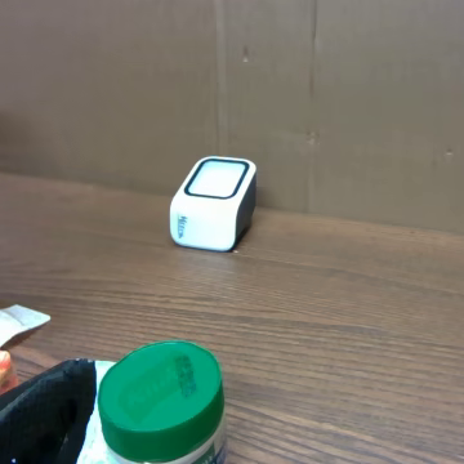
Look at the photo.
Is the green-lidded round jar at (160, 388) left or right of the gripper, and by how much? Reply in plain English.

The lateral shift required before the jaws line up with the green-lidded round jar at (160, 388) is 7.3cm to the left.

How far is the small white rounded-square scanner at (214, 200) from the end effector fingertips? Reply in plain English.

The small white rounded-square scanner at (214, 200) is located 44.8cm from the end effector's fingertips.

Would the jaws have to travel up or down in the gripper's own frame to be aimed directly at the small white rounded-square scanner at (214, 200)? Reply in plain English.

In the tool frame, pointing straight at the small white rounded-square scanner at (214, 200) requires the gripper to move down.

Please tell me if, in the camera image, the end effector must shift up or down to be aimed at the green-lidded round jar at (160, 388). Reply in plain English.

In the wrist camera frame, the gripper points at the green-lidded round jar at (160, 388) by going down.

